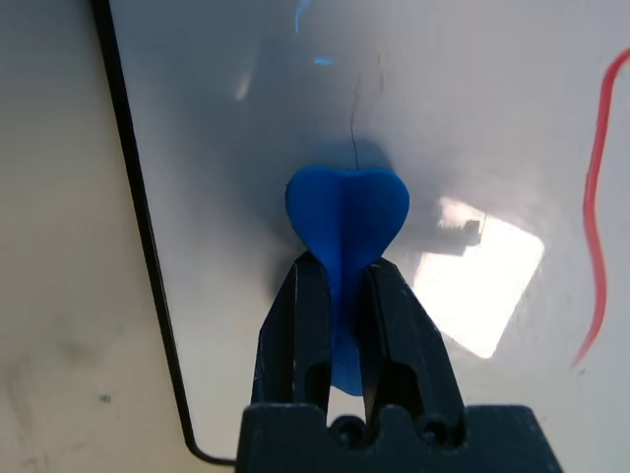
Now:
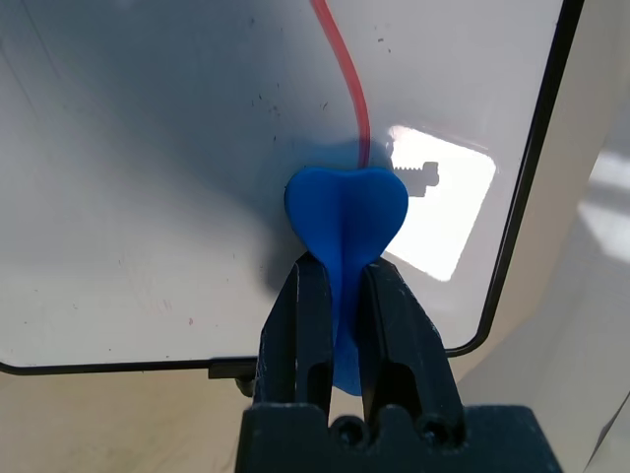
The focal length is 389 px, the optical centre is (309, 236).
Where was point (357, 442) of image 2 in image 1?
on the gripper
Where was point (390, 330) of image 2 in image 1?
on the gripper
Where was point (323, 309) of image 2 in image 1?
on the gripper
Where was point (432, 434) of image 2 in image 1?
on the gripper
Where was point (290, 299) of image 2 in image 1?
on the gripper
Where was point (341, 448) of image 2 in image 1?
on the gripper
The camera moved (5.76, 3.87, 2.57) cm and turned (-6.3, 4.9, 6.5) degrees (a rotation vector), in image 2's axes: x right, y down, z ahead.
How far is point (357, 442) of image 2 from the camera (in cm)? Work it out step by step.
Match in image 1: it moves with the camera, so can't triangulate
Estimated depth: about 6.5 cm
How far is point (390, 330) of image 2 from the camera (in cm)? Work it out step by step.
Match in image 1: it moves with the camera, so can't triangulate
Estimated depth: about 8.6 cm
